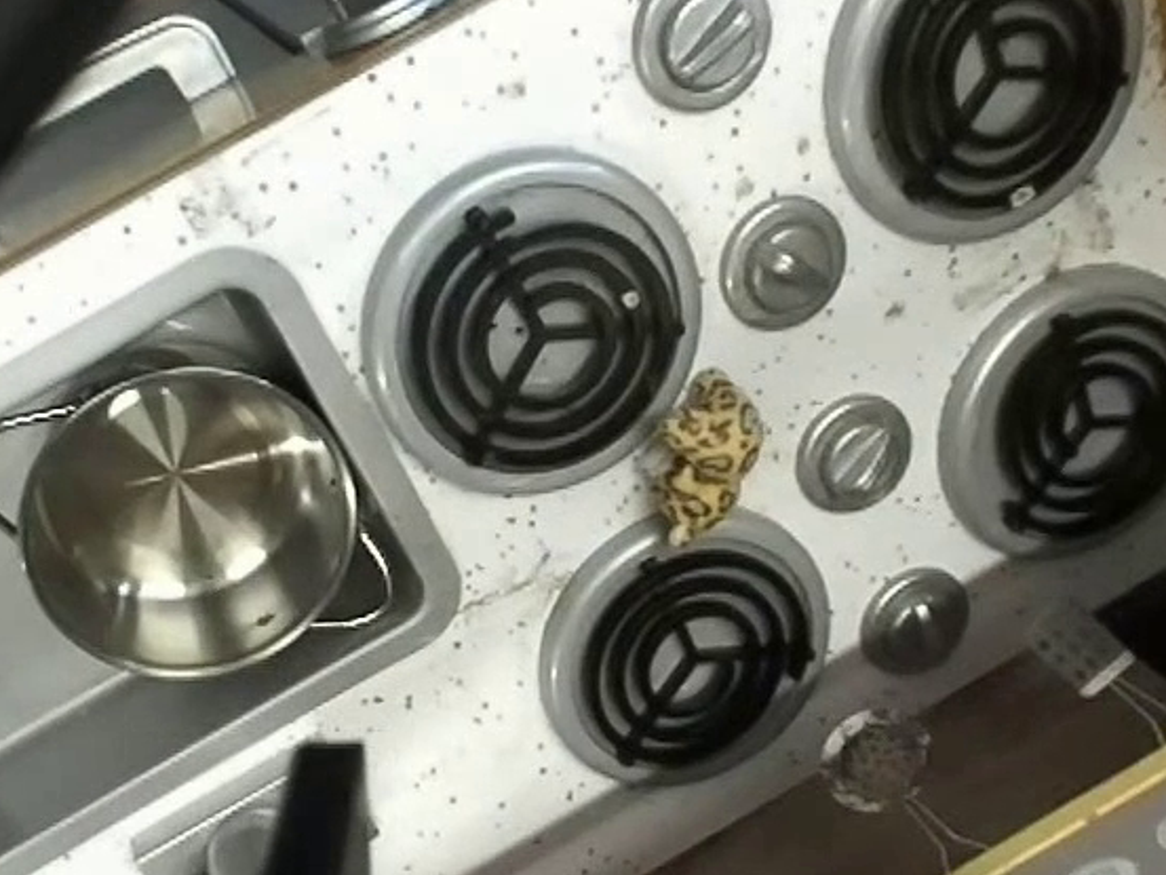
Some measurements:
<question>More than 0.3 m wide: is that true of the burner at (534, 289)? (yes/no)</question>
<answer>no</answer>
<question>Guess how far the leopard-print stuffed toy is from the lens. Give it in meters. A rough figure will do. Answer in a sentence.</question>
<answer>The leopard-print stuffed toy lies at roughly 0.63 m from the camera.</answer>
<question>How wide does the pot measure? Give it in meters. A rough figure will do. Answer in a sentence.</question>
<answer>Edge to edge, the pot spans 0.13 m.</answer>
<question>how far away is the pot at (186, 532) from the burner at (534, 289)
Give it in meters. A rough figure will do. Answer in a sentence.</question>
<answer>The pot at (186, 532) lies at a distance from the burner at (534, 289) of about 0.17 m.</answer>
